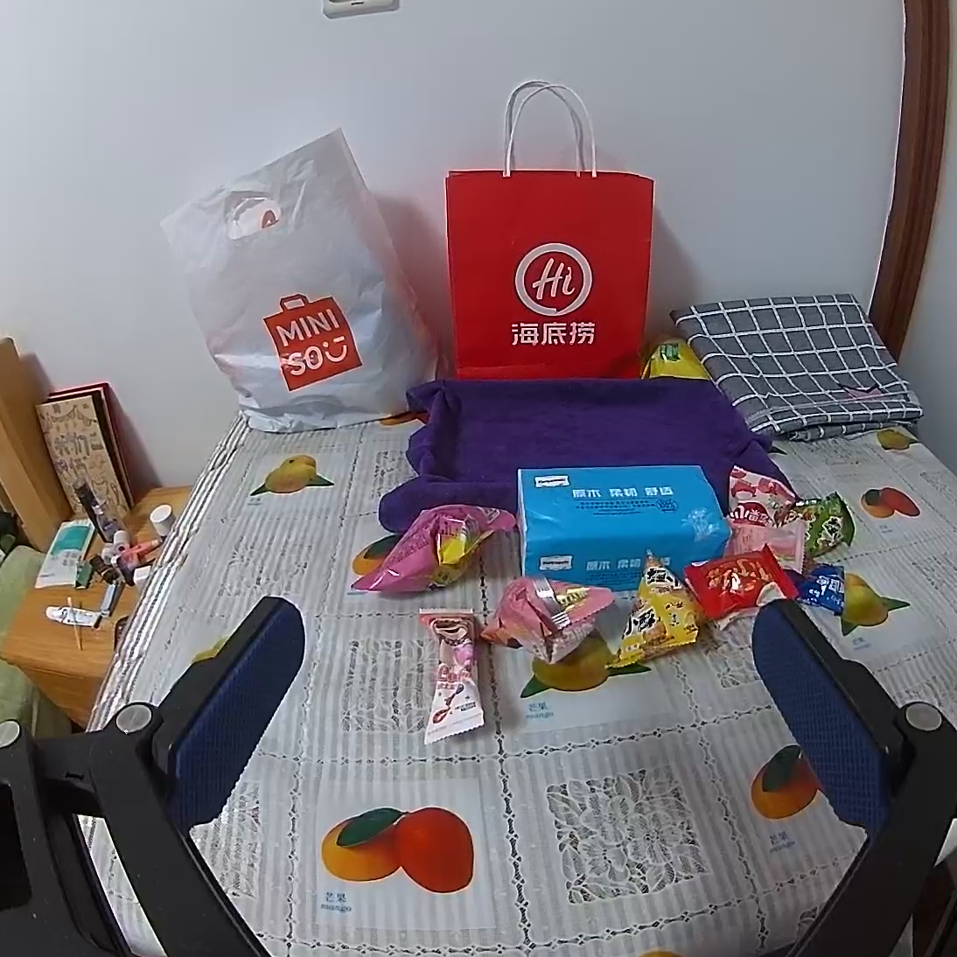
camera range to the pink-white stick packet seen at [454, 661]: 32 cm
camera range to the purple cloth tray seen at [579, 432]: 59 cm
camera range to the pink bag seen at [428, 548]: 36 cm
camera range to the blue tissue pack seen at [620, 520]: 38 cm
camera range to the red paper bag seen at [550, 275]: 57 cm
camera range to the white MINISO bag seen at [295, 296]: 50 cm
